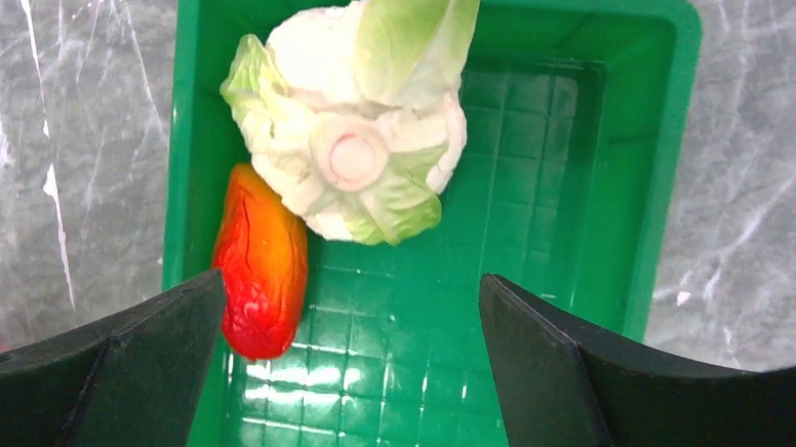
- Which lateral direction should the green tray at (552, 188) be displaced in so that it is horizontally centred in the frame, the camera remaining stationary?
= left
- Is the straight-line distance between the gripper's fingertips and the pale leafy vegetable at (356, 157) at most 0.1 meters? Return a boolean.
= True
